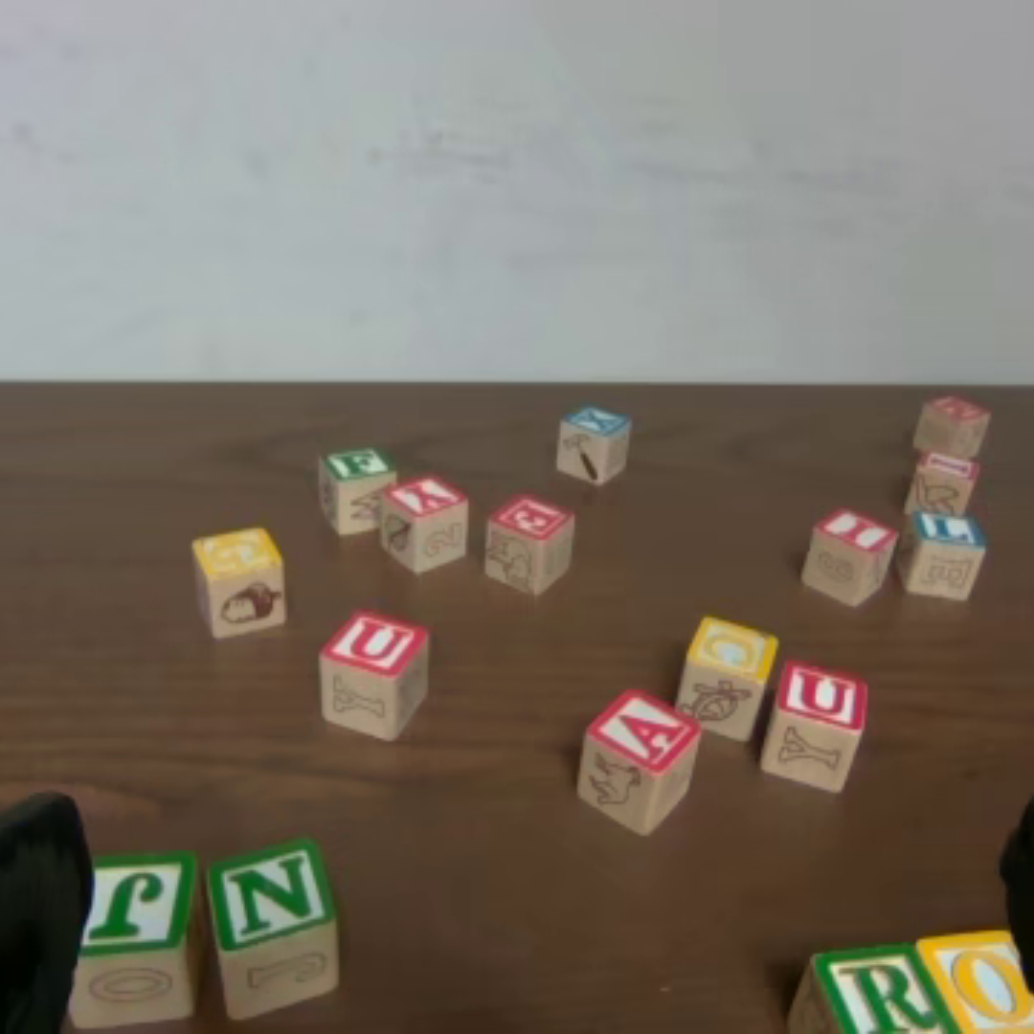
To grasp the pale block at (x=236, y=558), what opening width is needed? Tell me briefly.
The pale block at (x=236, y=558): about 3.1 centimetres.
